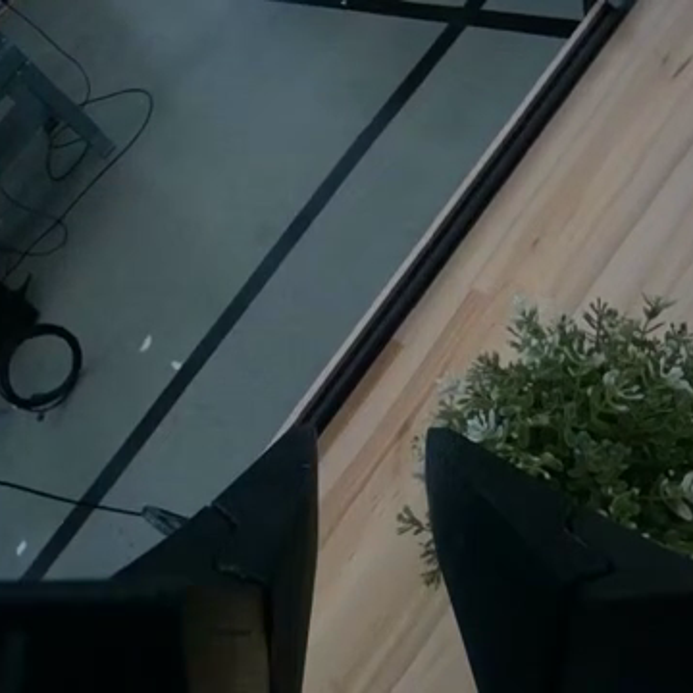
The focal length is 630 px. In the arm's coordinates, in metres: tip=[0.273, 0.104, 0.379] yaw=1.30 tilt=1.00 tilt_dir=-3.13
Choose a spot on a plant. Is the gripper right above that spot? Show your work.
Plant: at (649, 430)
Where the gripper would land: (573, 685)
Offset right in the image ≈ 0.066 m
Offset up in the image ≈ 0.076 m
Image right, in the arm's axes = (cos(yaw), sin(yaw)) = (cos(1.30), sin(1.30)) = (0.267, 0.964)
Image up, in the arm's axes = (-sin(yaw), cos(yaw)) = (-0.964, 0.267)
Move = offset right × image right + offset up × image up = 0.066 × (0.267, 0.964) + 0.076 × (-0.964, 0.267) = (-0.056, 0.084) m
Target = tip + move = (0.273, 0.104) + (-0.056, 0.084) = (0.217, 0.188) m
Distance to move = √((-0.056)² + 0.084²) = 0.101 m
Lined up (within 0.02 m)? 0.101 ≥ 0.02, so no
